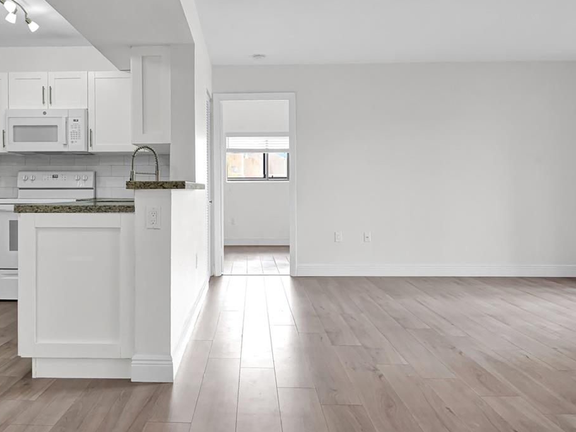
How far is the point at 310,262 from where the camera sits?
6181mm

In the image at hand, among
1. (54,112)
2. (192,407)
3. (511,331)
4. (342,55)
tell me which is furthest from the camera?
(342,55)

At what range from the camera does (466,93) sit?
619 centimetres

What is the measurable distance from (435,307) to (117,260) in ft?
9.52

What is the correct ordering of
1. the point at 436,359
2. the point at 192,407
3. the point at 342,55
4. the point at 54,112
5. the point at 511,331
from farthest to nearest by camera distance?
the point at 342,55 → the point at 54,112 → the point at 511,331 → the point at 436,359 → the point at 192,407

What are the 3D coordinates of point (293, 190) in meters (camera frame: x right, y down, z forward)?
(0.05, -0.30, 6.08)

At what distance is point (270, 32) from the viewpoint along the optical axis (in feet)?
15.6

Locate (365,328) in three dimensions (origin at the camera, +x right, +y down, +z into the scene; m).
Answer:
(0.54, 0.80, 3.89)

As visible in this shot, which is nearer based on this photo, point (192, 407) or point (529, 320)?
point (192, 407)

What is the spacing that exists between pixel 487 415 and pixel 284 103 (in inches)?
301

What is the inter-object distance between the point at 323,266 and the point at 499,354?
117 inches

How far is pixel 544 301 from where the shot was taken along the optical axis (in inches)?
196

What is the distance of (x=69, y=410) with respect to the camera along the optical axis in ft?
7.61

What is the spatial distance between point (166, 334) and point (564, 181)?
17.3 feet

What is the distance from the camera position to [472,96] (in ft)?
20.3

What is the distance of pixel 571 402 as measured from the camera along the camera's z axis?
2.62 meters

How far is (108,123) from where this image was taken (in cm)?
484

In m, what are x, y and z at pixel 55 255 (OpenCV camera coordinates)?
(-1.25, 0.21, 2.72)

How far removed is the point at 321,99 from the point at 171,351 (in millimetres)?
4057

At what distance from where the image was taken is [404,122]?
618 centimetres

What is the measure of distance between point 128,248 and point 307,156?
3639mm

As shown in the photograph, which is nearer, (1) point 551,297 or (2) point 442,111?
(1) point 551,297

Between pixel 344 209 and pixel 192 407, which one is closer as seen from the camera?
pixel 192 407
